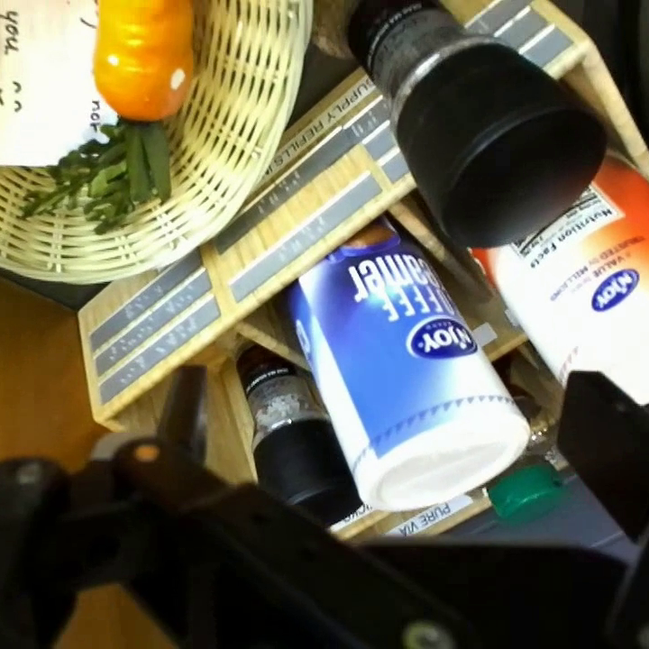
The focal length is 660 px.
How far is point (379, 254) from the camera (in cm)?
31.5
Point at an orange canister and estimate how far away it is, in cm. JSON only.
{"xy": [644, 289], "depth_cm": 23.6}
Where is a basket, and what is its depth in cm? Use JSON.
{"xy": [239, 181], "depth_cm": 31.3}
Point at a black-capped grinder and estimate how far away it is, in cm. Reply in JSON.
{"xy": [491, 134], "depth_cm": 20.6}
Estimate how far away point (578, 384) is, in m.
0.153
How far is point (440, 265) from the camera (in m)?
0.363
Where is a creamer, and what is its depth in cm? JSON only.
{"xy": [409, 369], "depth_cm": 27.6}
